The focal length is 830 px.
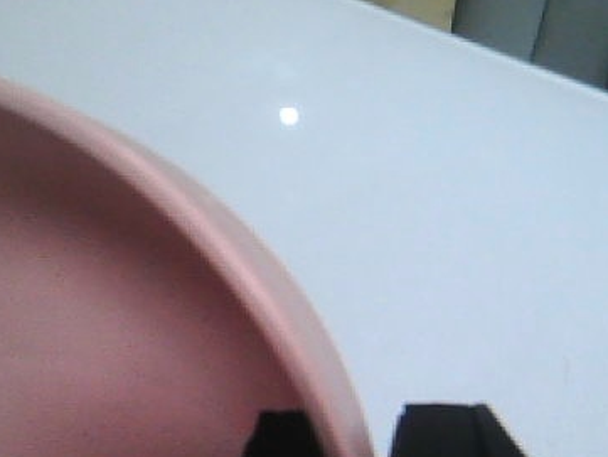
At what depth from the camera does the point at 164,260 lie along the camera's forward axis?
132mm

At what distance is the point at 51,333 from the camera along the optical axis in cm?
15.3

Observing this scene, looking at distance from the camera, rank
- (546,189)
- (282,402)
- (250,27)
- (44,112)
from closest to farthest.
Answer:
(44,112) < (282,402) < (546,189) < (250,27)

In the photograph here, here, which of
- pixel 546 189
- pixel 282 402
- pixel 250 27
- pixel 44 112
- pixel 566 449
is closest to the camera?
pixel 44 112

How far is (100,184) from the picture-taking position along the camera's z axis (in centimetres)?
12.3

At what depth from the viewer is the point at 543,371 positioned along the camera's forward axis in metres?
0.447

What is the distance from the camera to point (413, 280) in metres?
0.498

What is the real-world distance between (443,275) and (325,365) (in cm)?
41.6

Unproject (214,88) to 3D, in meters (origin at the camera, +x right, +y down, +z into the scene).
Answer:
(-0.069, -0.108, 0.650)

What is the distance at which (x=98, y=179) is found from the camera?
0.122 meters

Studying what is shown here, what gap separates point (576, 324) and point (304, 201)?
191 mm

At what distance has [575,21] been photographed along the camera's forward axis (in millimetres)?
1087

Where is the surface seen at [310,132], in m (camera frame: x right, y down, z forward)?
(0.005, -0.070, 0.610)

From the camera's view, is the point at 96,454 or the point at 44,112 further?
the point at 96,454

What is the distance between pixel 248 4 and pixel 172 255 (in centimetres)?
65.9

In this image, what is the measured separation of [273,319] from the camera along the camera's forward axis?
0.293 ft

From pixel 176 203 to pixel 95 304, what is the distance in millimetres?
62

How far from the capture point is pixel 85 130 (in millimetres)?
100

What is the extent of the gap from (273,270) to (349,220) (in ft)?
1.433

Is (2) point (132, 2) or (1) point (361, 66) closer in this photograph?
(1) point (361, 66)

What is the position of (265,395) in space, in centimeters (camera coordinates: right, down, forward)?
(-0.6, 2.7, 13.5)

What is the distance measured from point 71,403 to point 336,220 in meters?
0.389

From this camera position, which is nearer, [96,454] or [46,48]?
[96,454]
